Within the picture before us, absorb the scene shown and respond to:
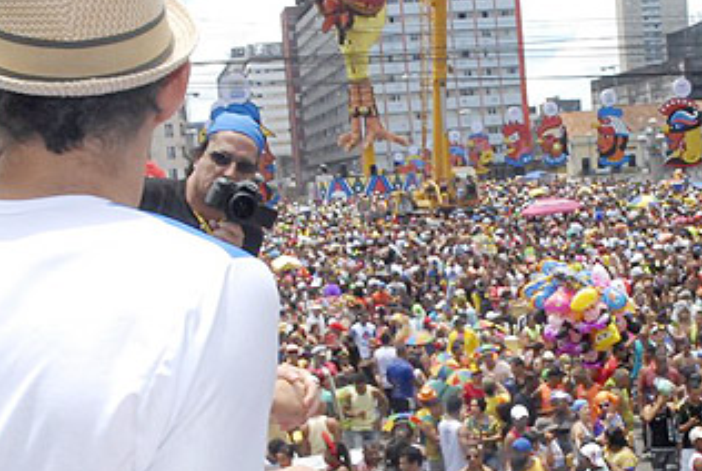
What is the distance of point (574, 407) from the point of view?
12375 millimetres

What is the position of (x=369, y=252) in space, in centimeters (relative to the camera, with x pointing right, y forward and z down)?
(59, 3382, 52)

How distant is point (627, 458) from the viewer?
36.3 feet

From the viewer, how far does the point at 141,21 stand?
3.97 feet

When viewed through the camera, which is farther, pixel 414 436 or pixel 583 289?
pixel 583 289

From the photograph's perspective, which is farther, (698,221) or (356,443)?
(698,221)

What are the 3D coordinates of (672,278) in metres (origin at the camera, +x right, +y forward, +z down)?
(6.63, 22.53, 0.89)

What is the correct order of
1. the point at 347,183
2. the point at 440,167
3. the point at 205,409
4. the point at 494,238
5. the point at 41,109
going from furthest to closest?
1. the point at 347,183
2. the point at 440,167
3. the point at 494,238
4. the point at 41,109
5. the point at 205,409

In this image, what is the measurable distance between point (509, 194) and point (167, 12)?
60.3 m

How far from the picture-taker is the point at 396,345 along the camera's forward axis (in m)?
16.3

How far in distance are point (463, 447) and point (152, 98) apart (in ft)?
35.7

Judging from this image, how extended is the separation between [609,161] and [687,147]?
26.7 feet

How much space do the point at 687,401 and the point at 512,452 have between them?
3015mm

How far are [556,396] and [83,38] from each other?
1124 centimetres

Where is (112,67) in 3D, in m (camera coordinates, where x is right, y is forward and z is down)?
(-0.25, 1.20, -0.17)

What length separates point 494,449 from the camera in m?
12.5

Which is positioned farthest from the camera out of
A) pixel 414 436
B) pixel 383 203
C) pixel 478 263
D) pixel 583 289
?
pixel 383 203

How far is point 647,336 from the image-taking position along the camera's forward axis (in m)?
16.2

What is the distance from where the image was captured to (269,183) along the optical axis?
10.0ft

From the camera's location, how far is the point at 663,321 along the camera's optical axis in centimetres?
1862

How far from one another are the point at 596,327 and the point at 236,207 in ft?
45.7

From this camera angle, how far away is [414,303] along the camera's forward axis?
22.9m

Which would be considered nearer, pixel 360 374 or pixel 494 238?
pixel 360 374
